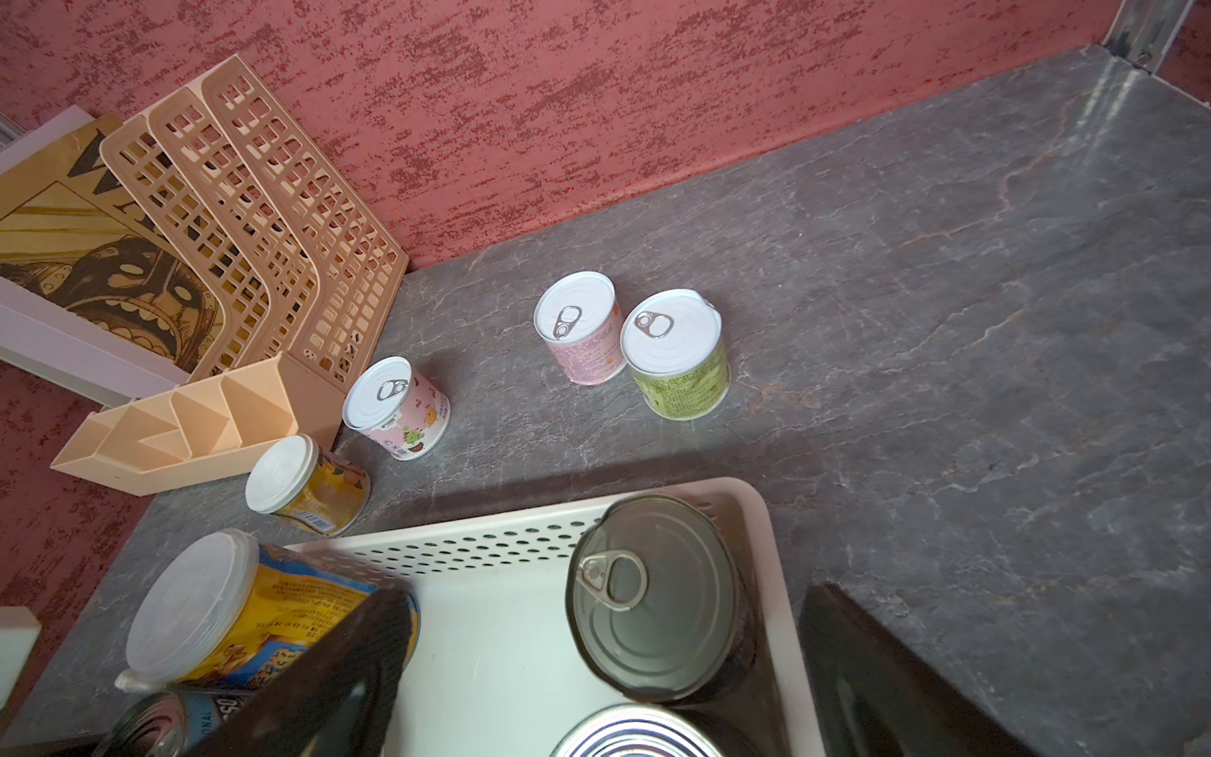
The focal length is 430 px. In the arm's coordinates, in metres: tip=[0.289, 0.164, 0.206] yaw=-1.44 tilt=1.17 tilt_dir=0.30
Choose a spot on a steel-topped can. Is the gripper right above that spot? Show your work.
Steel-topped can: pixel (675, 353)
Where the gripper would land: (689, 664)
Offset right in the image ≈ 0.003 m
Offset up in the image ≈ 0.180 m
Image right, in the arm's axes = (cos(yaw), sin(yaw)) = (cos(-1.44), sin(-1.44)) = (0.130, -0.991)
Image up, in the arm's axes = (-sin(yaw), cos(yaw)) = (0.991, 0.130)
Move = offset right × image right + offset up × image up = 0.003 × (0.130, -0.991) + 0.180 × (0.991, 0.130) = (0.179, 0.020) m
Target = tip + move = (0.289, 0.164) + (0.179, 0.020) = (0.468, 0.184) m
Length of the move = √(0.179² + 0.020²) = 0.180 m
Lined up (within 0.02 m)? 0.180 ≥ 0.02, so no
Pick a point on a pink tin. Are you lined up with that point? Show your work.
Pink tin: pixel (578, 316)
Where the gripper would land: (689, 664)
Offset right in the image ≈ -0.074 m
Offset up in the image ≈ 0.239 m
Image right, in the arm's axes = (cos(yaw), sin(yaw)) = (cos(-1.44), sin(-1.44)) = (0.130, -0.991)
Image up, in the arm's axes = (-sin(yaw), cos(yaw)) = (0.991, 0.130)
Move = offset right × image right + offset up × image up = -0.074 × (0.130, -0.991) + 0.239 × (0.991, 0.130) = (0.227, 0.104) m
Target = tip + move = (0.289, 0.164) + (0.227, 0.104) = (0.516, 0.268) m
Length of the move = √(0.227² + 0.104²) = 0.250 m
Lined up (within 0.02 m)? 0.250 ≥ 0.02, so no
